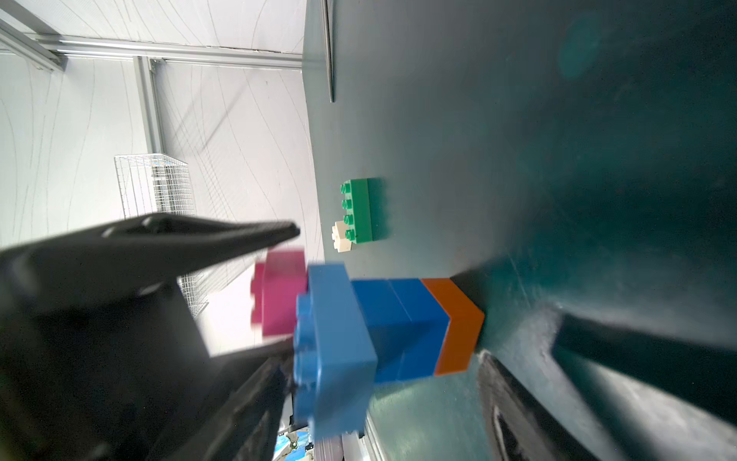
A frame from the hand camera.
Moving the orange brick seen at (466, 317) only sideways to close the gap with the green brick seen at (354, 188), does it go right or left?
left

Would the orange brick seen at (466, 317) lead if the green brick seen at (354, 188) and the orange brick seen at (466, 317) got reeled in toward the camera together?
yes

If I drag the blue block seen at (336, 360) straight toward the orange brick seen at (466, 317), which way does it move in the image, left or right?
right

